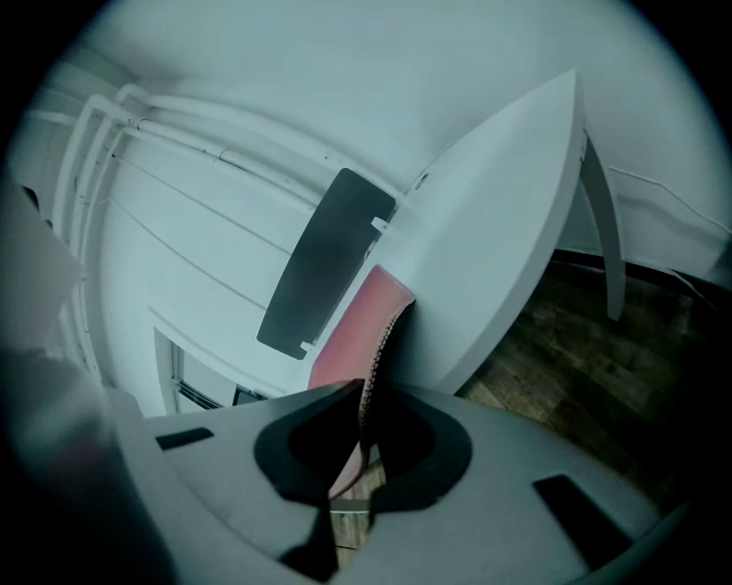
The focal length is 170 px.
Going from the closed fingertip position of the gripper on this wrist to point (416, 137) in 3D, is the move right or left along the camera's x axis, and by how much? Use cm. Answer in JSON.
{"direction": "right", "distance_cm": 17.8}

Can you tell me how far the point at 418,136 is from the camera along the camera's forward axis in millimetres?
471

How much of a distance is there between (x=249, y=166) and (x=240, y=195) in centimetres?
15.3

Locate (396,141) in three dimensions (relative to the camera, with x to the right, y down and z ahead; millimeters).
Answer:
(109, -575, 539)

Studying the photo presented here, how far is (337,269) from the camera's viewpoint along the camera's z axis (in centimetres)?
68.0

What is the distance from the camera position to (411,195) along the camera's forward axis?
0.551 metres

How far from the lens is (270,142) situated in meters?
0.576

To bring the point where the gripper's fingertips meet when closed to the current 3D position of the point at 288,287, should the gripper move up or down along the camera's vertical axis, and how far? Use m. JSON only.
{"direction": "up", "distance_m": 0.065}

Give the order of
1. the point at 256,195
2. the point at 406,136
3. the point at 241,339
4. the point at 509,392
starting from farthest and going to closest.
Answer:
the point at 241,339
the point at 256,195
the point at 509,392
the point at 406,136

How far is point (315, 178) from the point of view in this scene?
0.661 meters

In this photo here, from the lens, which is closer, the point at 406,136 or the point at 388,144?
the point at 406,136

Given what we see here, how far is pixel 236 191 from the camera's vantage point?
2.101 ft

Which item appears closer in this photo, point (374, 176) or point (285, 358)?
point (374, 176)

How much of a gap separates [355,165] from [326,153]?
125 mm

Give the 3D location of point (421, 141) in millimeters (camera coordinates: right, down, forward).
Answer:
(188, -525, 482)

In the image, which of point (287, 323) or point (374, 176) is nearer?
point (374, 176)

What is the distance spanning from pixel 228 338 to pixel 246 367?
211 millimetres

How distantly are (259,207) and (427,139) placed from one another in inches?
29.63

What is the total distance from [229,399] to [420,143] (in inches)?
83.54

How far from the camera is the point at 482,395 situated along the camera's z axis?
0.667 metres

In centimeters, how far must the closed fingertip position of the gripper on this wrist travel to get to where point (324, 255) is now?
60.3

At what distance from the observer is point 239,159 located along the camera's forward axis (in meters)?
0.552

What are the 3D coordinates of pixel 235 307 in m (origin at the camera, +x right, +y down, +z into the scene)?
(-0.708, 0.094, 0.786)

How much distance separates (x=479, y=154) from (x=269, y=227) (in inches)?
32.32

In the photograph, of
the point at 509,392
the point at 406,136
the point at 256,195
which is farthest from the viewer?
the point at 256,195

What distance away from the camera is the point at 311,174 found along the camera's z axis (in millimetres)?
654

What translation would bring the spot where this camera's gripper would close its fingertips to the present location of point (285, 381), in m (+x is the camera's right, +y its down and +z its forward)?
(-0.502, 0.508, 0.829)
